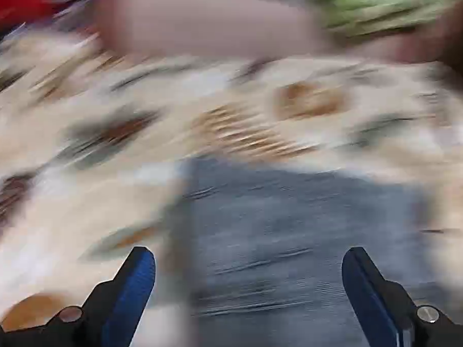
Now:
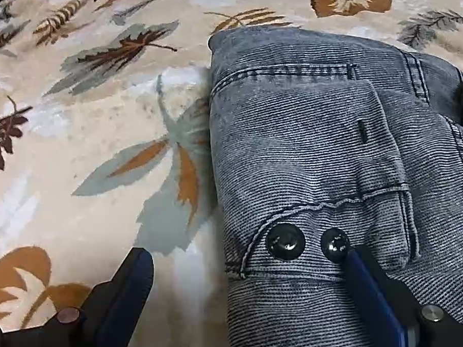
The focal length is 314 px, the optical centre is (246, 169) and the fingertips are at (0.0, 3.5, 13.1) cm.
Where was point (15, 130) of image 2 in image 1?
[25, 191]
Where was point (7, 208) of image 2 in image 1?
[23, 260]
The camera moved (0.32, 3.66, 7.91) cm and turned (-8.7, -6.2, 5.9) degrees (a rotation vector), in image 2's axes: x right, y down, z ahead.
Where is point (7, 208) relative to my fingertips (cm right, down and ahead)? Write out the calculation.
In image 1: (23, 260)
Lens distortion: noticeable, but triangulation still works here
Corrected for the turn = (23, 260) rotated by (8.7, 6.2, -5.9) degrees = (84, 224)
Parallax in x = 84 - 7 = 77 px
Pixels from centre = 84 - 246 = -162 px
Depth = (focal length * move right - pixels from centre * move ahead) / parallax = (314 * 0.32 - (-162) * 7.91) / 77 = (100.48 - (-1281.42)) / 77 = 1381.9 / 77 = 17.9 cm
Right of the camera ≈ -17.4 cm
Down from the camera ≈ 2.8 cm
From the fingertips = (right, down, depth) - fingertips = (-17.4, 2.8, 17.9) - (0.0, 3.5, 13.1) = (-17.4, -0.7, 4.8) cm
If I closed now, would that point be between the fingertips? no
